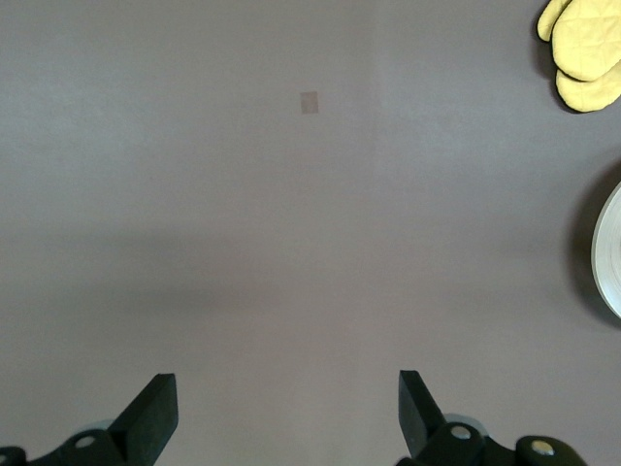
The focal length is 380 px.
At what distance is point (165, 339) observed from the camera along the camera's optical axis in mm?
581

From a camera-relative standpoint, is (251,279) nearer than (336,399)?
Yes

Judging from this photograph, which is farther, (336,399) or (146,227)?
(336,399)

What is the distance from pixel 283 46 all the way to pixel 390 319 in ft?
1.405

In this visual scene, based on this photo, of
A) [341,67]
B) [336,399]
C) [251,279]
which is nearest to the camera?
[341,67]

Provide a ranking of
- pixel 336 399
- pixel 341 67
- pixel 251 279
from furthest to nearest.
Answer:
pixel 336 399
pixel 251 279
pixel 341 67

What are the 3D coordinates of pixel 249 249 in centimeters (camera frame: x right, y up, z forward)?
(-9.5, -1.9, 56.0)

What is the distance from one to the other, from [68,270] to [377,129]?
1.648 ft

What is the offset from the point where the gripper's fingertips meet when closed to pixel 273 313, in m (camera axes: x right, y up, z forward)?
(-0.052, -0.054, 0.414)

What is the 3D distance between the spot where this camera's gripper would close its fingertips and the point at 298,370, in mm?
457

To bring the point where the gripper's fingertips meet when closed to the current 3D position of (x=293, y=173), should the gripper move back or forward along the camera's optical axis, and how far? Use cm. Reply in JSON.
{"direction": "forward", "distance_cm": 37.7}

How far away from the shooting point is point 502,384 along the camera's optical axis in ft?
2.002

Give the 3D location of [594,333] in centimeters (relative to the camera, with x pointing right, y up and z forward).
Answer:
(45.2, -15.5, 60.0)

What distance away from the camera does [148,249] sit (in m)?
0.557

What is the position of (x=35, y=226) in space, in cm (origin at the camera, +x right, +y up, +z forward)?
(-40.8, 1.6, 54.6)

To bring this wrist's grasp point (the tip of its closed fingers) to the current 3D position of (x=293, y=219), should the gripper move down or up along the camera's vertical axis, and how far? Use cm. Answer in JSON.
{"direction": "up", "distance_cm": 8.8}

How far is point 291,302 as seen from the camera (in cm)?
57.5

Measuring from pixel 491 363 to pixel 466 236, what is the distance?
0.216 m

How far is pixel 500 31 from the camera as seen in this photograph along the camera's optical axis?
516 millimetres

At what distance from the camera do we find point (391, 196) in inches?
21.70

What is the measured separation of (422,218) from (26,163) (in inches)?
22.68

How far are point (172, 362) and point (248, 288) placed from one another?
6.82 inches

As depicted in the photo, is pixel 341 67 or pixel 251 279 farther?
pixel 251 279

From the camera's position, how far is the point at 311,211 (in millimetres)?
551

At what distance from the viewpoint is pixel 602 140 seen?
546 millimetres

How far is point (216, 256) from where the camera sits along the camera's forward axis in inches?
22.07

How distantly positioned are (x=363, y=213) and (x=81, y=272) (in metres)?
0.430
